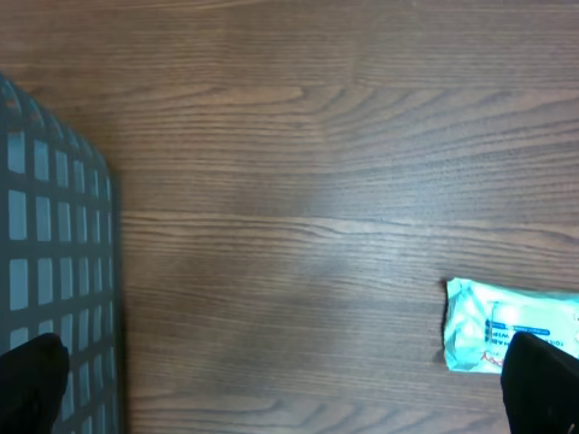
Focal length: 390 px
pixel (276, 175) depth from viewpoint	36.1 centimeters
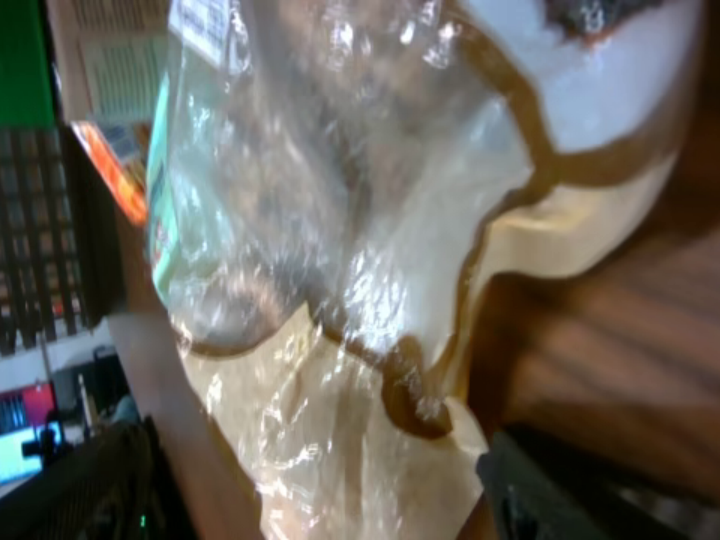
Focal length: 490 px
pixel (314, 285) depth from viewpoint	12.9 centimeters
